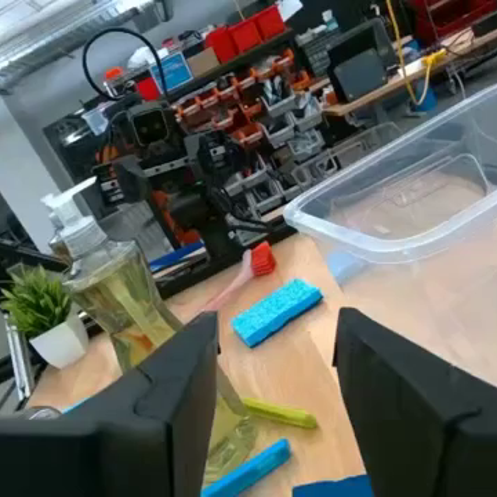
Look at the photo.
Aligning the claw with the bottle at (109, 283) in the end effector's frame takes 0.095 m to the left and 0.075 m down.
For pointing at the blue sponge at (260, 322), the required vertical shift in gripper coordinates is down.
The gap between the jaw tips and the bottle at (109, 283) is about 0.223 m.
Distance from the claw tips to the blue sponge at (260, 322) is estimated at 0.411 m.
